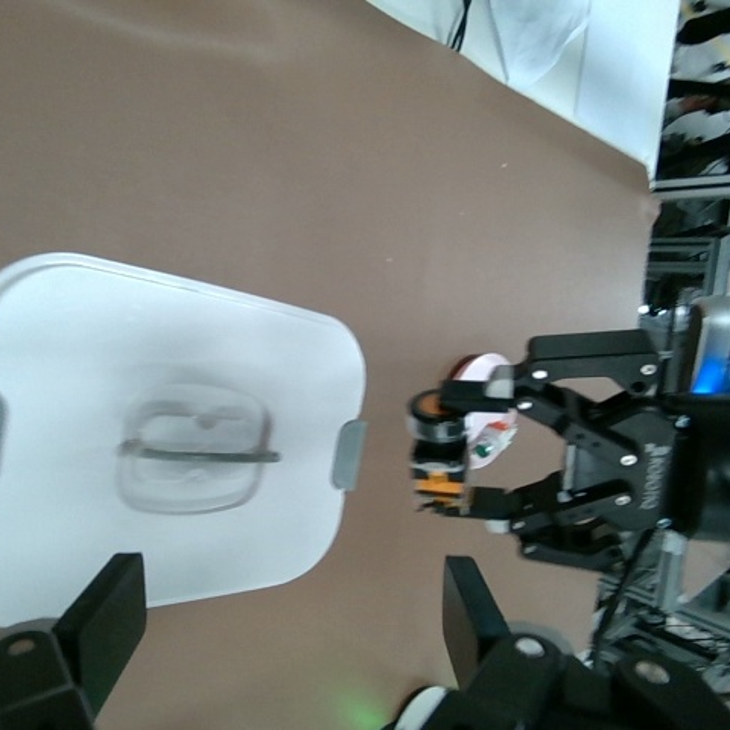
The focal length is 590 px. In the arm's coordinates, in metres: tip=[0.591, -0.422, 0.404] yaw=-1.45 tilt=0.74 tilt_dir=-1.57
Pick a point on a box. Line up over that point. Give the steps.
Box: at (67, 380)
Where the gripper would land: (26, 428)
Gap right in the image ≈ 0.026 m
Gap up in the image ≈ 0.025 m
Image right, in the arm's axes = (cos(yaw), sin(yaw)) = (cos(-1.45), sin(-1.45)) = (0.121, -0.993)
Image up, in the arm's axes = (-sin(yaw), cos(yaw)) = (0.993, 0.121)
Move = gap right × image right + gap up × image up = 0.026 × (0.121, -0.993) + 0.025 × (0.993, 0.121) = (0.028, -0.023) m
Target = tip + move = (0.591, -0.422) + (0.028, -0.023) = (0.619, -0.445) m
Distance to move = √(0.028² + (-0.023)²) = 0.036 m
Lined up already (within 0.02 m)? 0.036 ≥ 0.02, so no
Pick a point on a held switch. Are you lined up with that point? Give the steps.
Held switch: at (438, 457)
Where the gripper would land: (26, 428)
Gap right in the image ≈ 0.162 m
Gap up in the image ≈ -0.014 m
Image right, in the arm's axes = (cos(yaw), sin(yaw)) = (cos(-1.45), sin(-1.45)) = (0.121, -0.993)
Image up, in the arm's axes = (-sin(yaw), cos(yaw)) = (0.993, 0.121)
Move = gap right × image right + gap up × image up = 0.162 × (0.121, -0.993) + (-0.014) × (0.993, 0.121) = (0.006, -0.163) m
Target = tip + move = (0.591, -0.422) + (0.006, -0.163) = (0.597, -0.585) m
Distance to move = √(0.006² + (-0.163)²) = 0.163 m
Lined up (within 0.02 m)? 0.163 ≥ 0.02, so no
